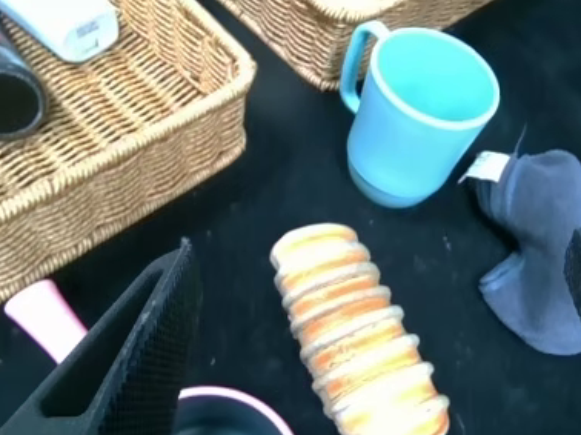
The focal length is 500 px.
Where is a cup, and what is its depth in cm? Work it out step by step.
Position in the image: (405, 152)
Opposite edges: (402, 207), (428, 29)
Apparent size = √((428 − 402)² + (207 − 29)²) = 180 px
Physical size ≈ 11.3 cm
Depth = focal length × physical size ÷ apparent size = 500 × 11.3 ÷ 180 = 31.4 cm
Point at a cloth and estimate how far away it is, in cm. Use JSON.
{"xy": [538, 203], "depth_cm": 32.4}
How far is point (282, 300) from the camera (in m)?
0.306
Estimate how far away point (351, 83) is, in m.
0.351
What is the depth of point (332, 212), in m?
0.342
